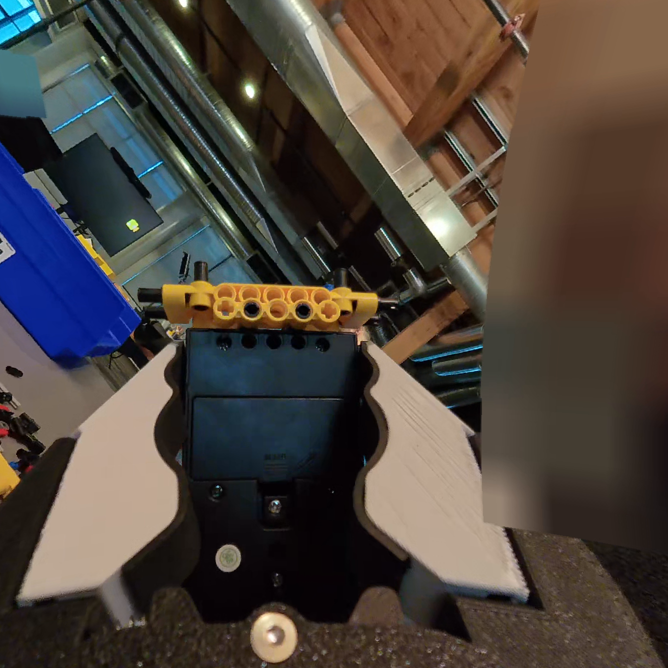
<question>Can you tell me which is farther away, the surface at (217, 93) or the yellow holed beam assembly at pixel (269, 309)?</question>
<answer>the surface at (217, 93)</answer>
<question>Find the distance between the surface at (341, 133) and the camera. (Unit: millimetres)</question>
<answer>2973 mm</answer>
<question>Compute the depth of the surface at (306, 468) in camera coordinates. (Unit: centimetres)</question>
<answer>12.4 cm</answer>
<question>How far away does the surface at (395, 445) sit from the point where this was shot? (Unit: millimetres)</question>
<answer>88 mm</answer>
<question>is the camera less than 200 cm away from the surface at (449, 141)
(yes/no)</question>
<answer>no</answer>
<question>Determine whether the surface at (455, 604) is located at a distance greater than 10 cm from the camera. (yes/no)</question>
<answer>no</answer>
